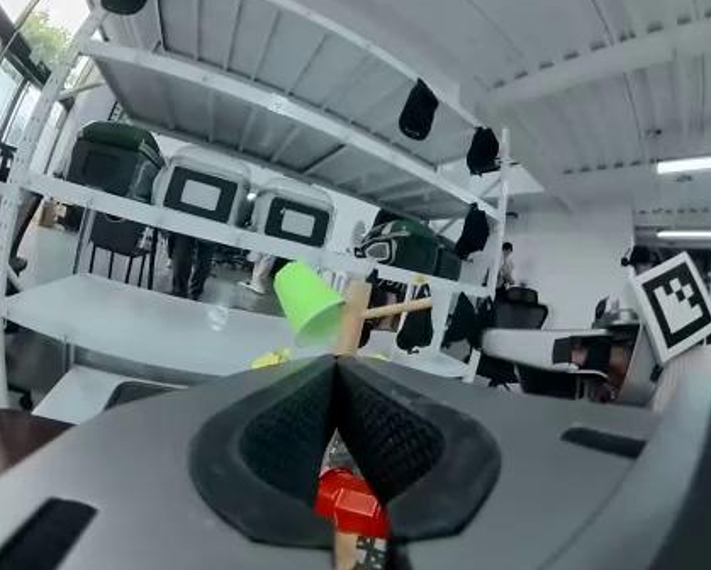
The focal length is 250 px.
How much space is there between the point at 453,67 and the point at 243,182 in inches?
85.33

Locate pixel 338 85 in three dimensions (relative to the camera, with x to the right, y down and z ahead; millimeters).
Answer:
(-66, -969, 1012)

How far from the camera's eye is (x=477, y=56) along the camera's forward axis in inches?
60.48

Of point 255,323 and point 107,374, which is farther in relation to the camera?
point 255,323

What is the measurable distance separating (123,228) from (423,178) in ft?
6.555

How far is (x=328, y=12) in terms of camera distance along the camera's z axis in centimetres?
108.0

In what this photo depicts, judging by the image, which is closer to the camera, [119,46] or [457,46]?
[119,46]

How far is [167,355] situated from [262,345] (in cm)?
35.6

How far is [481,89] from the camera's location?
6.186 ft

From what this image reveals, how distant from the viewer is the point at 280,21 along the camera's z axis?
0.623 metres

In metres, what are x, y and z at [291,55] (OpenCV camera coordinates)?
(-0.269, -1.003, 0.820)

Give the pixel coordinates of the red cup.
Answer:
(350, 502)

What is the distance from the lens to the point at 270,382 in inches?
3.42

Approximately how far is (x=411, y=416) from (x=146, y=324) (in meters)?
0.959

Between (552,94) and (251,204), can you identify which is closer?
(251,204)

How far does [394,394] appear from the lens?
0.086m

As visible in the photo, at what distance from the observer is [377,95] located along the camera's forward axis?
1.051 m

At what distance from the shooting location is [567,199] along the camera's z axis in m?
3.376
